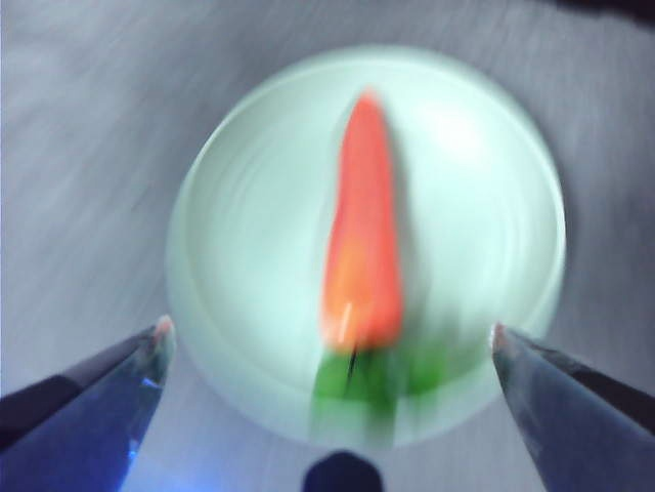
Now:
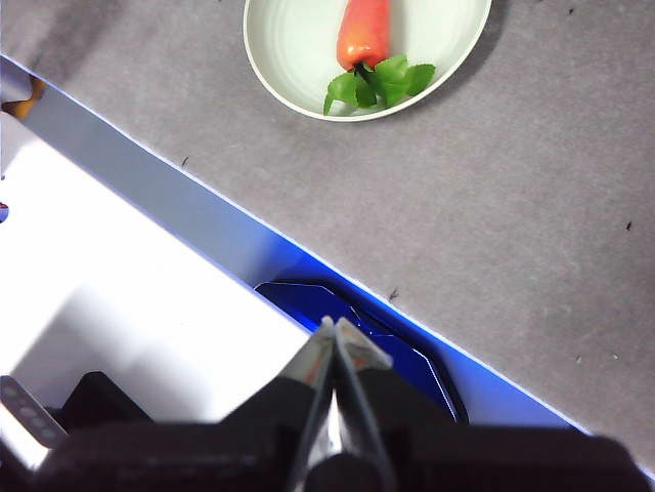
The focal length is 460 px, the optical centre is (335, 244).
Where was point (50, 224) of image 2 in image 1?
out of view
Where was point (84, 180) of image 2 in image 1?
out of view
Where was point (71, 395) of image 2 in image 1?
out of view
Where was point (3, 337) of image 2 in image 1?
out of view
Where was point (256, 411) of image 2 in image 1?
on the gripper
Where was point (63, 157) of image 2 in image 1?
out of view
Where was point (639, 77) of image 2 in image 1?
out of view
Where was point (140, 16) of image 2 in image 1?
[36, 217]
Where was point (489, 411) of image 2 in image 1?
out of view
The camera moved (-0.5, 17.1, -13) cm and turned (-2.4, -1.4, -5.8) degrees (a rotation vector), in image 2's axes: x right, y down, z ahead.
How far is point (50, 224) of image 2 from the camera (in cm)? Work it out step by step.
In image 1: out of view, so can't triangulate
Depth ≈ 43.8 cm
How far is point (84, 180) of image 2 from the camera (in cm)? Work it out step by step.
In image 1: out of view, so can't triangulate
Depth ≈ 43.8 cm
